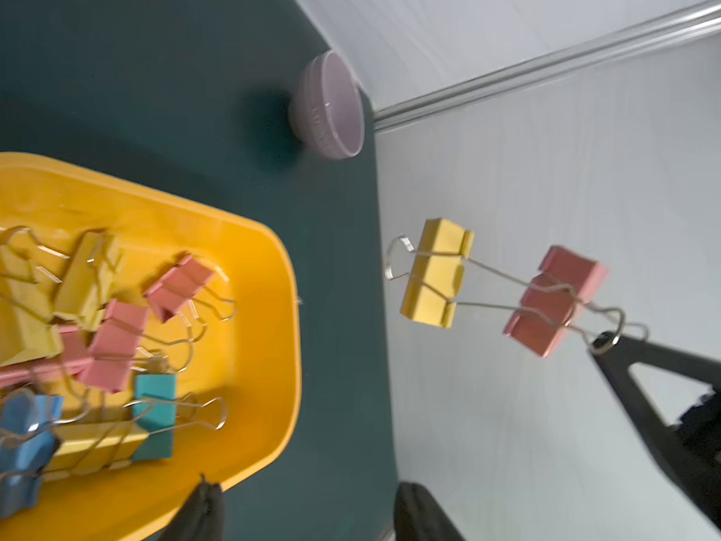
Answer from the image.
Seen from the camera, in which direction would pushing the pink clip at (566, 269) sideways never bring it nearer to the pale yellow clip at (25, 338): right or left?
right
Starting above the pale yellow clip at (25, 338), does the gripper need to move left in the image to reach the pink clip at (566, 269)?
no
